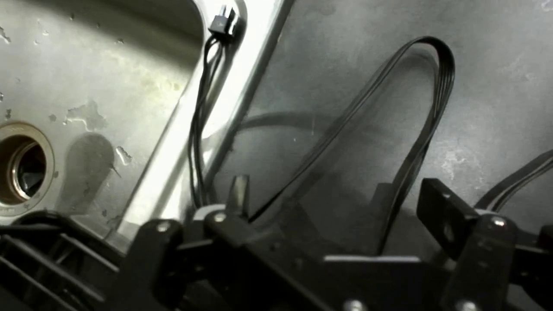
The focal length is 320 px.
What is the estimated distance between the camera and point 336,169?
20.4cm

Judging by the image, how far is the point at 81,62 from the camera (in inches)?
15.31

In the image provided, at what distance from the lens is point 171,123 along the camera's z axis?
22.0 centimetres

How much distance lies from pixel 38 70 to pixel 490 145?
1.594 feet

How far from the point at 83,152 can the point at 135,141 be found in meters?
0.069

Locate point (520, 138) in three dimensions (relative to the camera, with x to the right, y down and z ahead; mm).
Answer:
(146, -10, 190)

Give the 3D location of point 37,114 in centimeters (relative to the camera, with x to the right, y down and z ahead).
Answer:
(-29.6, -5.1, 39.3)

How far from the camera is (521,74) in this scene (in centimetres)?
19.2

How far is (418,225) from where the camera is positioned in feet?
0.637

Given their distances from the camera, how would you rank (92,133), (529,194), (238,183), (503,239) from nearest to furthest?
(503,239) < (238,183) < (529,194) < (92,133)

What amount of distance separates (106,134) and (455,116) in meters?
0.360

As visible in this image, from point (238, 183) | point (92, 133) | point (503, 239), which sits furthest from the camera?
point (92, 133)

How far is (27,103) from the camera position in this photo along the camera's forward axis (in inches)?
15.61

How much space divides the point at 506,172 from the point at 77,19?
0.469 meters

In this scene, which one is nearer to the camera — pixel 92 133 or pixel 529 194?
pixel 529 194

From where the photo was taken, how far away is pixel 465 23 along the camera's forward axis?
7.87 inches

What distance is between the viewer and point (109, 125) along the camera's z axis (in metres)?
0.377

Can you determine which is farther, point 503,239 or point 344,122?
point 344,122

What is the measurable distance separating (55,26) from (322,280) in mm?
471

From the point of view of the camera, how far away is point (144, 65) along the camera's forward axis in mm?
374

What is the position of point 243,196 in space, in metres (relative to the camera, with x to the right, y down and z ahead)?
(-0.014, 0.017, 0.134)

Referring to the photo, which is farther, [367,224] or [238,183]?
[367,224]

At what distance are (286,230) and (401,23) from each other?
0.504 feet
